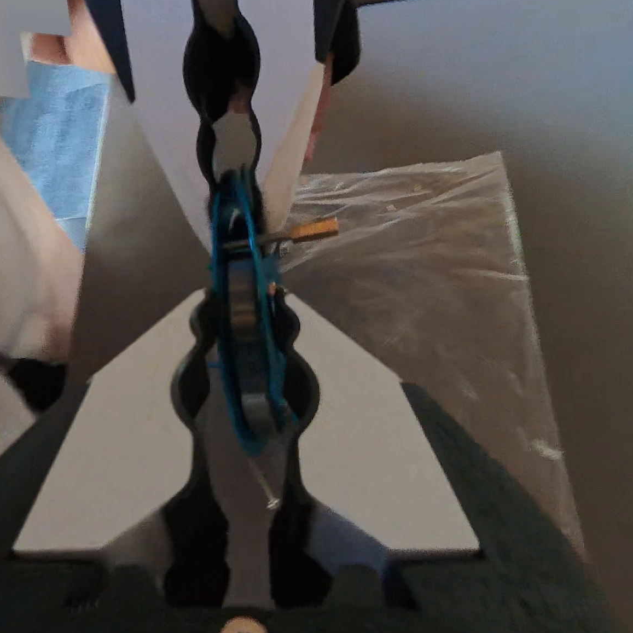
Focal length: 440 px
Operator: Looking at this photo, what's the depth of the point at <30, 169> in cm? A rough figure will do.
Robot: 165
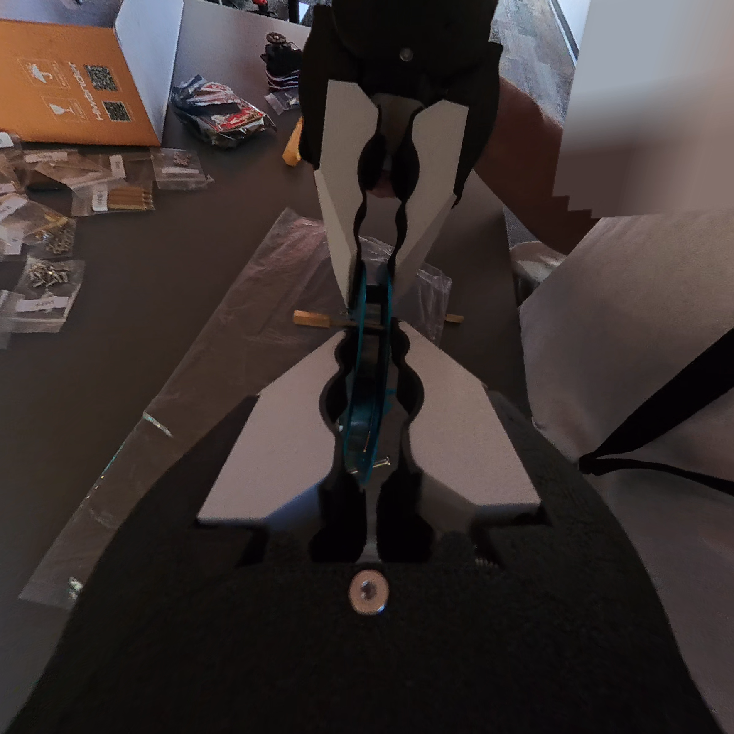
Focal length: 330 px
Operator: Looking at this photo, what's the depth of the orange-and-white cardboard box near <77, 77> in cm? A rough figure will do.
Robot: 27
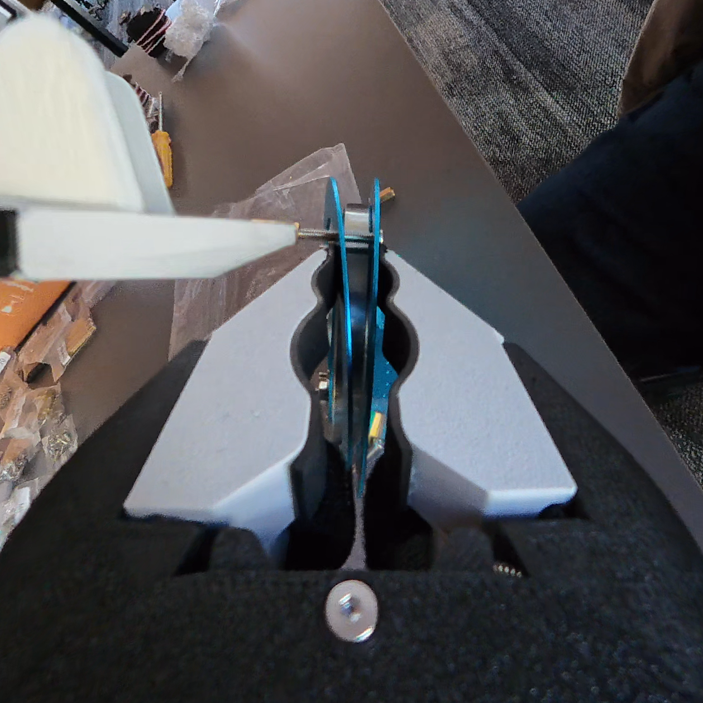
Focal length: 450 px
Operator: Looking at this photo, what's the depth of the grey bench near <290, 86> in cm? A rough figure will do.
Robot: 34
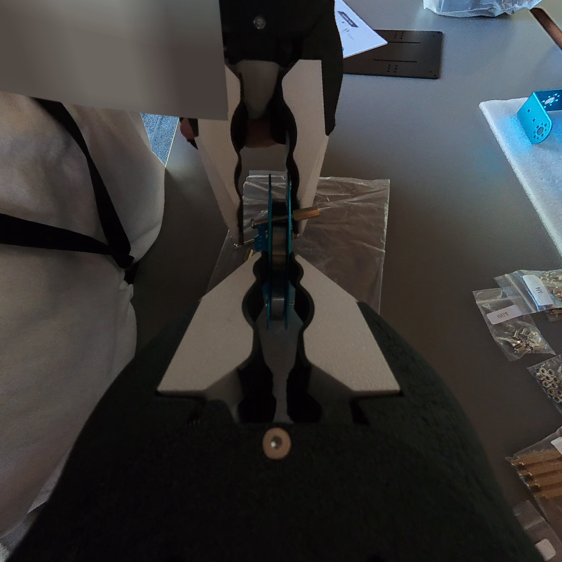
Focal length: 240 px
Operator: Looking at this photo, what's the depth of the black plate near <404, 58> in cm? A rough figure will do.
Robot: 38
